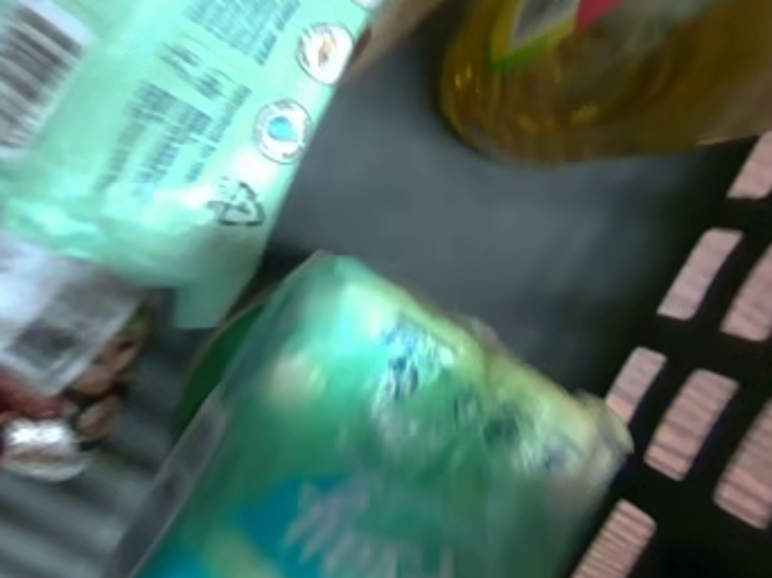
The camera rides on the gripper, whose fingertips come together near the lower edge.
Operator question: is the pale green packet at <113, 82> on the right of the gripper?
no

